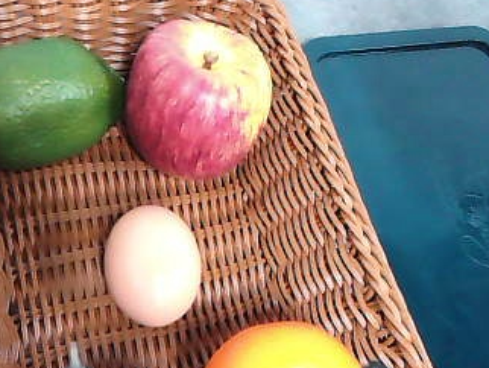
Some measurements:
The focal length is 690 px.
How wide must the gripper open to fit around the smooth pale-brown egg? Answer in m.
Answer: ~0.043 m
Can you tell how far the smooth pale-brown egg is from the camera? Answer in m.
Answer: ~0.305 m
